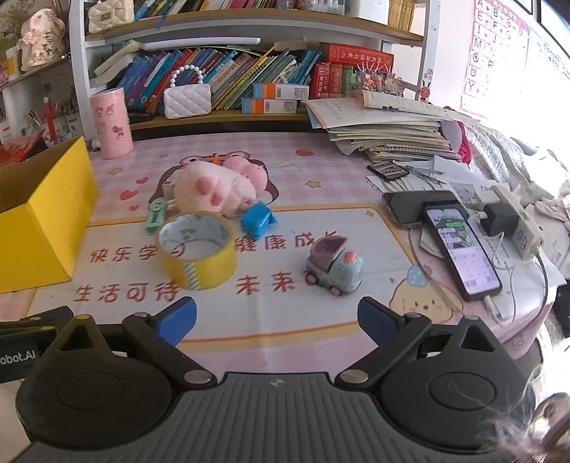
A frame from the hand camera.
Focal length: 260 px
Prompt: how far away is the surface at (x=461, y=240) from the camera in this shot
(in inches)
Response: Approximately 12.5 in.

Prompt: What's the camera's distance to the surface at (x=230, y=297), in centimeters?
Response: The surface at (x=230, y=297) sits about 27.0 cm away.

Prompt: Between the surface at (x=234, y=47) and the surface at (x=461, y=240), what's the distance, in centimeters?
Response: It comes to 69.7 cm.

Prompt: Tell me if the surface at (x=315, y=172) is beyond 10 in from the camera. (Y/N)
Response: Y.

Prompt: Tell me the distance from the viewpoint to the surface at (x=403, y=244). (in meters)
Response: It's about 0.343 m away.

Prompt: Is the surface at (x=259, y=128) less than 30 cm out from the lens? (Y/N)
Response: N.

